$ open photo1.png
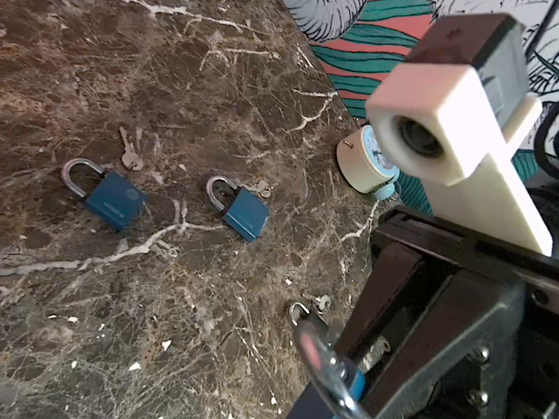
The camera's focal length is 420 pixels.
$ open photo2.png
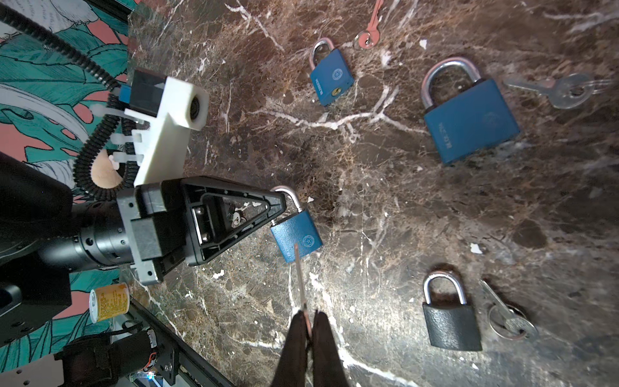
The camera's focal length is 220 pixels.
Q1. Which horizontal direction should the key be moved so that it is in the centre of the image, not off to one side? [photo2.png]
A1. Left.

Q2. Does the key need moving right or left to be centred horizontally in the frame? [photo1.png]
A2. Right.

